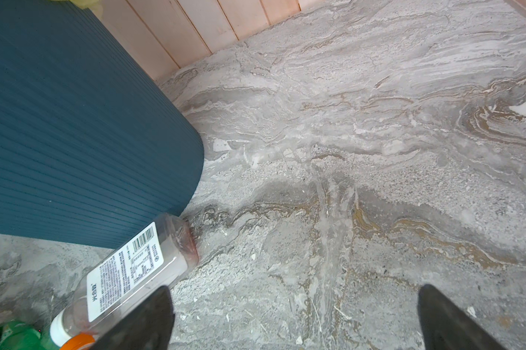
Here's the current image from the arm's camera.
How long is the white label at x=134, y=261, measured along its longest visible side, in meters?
Roughly 0.093 m.
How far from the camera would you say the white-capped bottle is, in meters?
Maybe 0.258 m.
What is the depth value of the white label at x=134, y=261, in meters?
Somewhere near 0.268 m.
